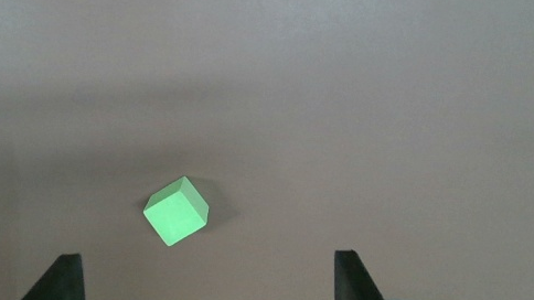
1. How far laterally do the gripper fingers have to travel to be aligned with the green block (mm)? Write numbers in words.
left: sixty-eight millimetres
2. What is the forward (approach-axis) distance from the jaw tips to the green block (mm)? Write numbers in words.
three hundred eighty-one millimetres
